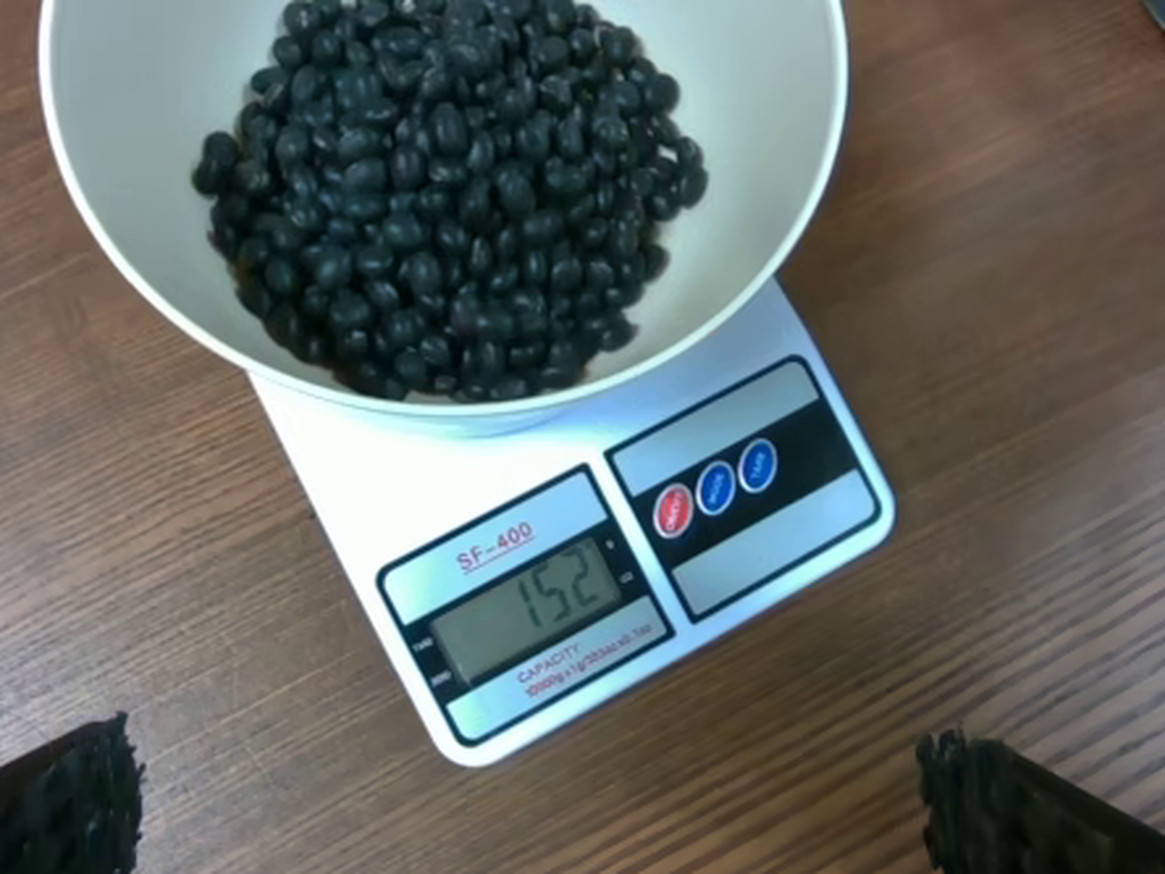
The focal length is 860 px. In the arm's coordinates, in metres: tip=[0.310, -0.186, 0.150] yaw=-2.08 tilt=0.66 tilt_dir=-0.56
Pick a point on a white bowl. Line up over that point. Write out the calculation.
White bowl: pixel (145, 61)
Spot straight below the gripper: (529, 702)
Error right in the picture ≈ -0.096 m
Error up in the picture ≈ 0.149 m
Picture right, in the arm's axes = (cos(yaw), sin(yaw)) = (cos(-2.08), sin(-2.08)) = (-0.487, -0.873)
Picture up, in the arm's axes = (-sin(yaw), cos(yaw)) = (0.873, -0.487)
Move = error right · picture right + error up · picture up = -0.096 · (-0.487, -0.873) + 0.149 · (0.873, -0.487) = (0.177, 0.011) m
New position = tip + move = (0.310, -0.186) + (0.177, 0.011) = (0.487, -0.175) m
Distance to move = √(0.177² + 0.011²) = 0.177 m
Lined up already (within 0.02 m)? 0.177 ≥ 0.02, so no
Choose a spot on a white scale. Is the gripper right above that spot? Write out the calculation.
White scale: pixel (560, 549)
Spot straight below the gripper: (529, 702)
Error right in the picture ≈ 0.007 m
Error up in the picture ≈ 0.042 m
Picture right, in the arm's axes = (cos(yaw), sin(yaw)) = (cos(-2.08), sin(-2.08)) = (-0.487, -0.873)
Picture up, in the arm's axes = (-sin(yaw), cos(yaw)) = (0.873, -0.487)
Move = error right · picture right + error up · picture up = 0.007 · (-0.487, -0.873) + 0.042 · (0.873, -0.487) = (0.033, -0.027) m
New position = tip + move = (0.310, -0.186) + (0.033, -0.027) = (0.343, -0.213) m
Distance to move = √(0.033² + (-0.027)²) = 0.043 m
Lined up (within 0.02 m)? 0.043 ≥ 0.02, so no
